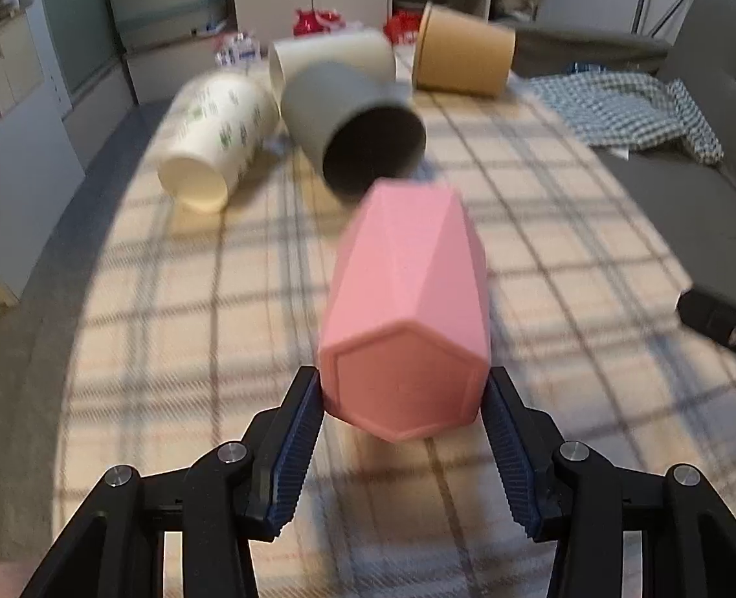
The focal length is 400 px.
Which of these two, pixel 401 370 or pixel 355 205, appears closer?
pixel 401 370

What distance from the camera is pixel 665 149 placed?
0.67 m

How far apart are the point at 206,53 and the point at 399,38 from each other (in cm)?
86.1

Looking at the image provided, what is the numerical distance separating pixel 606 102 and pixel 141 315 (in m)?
0.94

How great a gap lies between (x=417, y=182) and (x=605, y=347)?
162 mm

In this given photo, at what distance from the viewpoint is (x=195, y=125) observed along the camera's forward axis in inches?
8.66

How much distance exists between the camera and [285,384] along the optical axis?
0.588ft

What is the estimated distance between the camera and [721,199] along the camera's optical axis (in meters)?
0.57

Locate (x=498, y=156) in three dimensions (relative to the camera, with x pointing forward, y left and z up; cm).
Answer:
(28.5, -10.1, 11.1)

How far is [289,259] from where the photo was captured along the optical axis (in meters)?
0.23

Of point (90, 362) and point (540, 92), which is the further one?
point (540, 92)

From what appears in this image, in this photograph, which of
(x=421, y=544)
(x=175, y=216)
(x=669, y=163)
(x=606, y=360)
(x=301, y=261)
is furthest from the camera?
(x=669, y=163)

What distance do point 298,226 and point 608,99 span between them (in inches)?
33.35

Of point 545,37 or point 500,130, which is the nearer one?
point 500,130

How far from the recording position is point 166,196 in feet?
0.87

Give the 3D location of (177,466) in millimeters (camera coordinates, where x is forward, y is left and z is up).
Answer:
(154, 87, -76)

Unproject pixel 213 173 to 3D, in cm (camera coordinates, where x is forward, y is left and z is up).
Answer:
(22.4, 9.6, 7.5)

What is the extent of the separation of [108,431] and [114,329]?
62 mm

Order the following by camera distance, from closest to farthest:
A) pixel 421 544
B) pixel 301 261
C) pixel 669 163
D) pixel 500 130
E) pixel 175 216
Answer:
pixel 421 544
pixel 301 261
pixel 175 216
pixel 500 130
pixel 669 163

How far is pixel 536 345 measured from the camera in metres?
0.19

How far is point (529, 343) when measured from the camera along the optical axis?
189 mm

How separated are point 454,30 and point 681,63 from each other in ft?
3.05

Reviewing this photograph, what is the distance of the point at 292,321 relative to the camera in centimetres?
20.0
